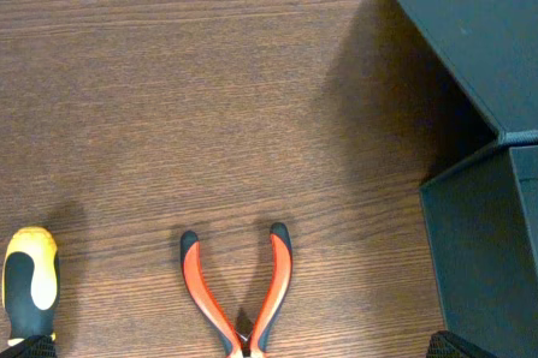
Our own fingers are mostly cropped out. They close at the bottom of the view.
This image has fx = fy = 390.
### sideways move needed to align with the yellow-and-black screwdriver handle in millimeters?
left by 117

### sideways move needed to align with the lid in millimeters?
right by 167

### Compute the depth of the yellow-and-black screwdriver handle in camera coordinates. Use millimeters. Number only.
215

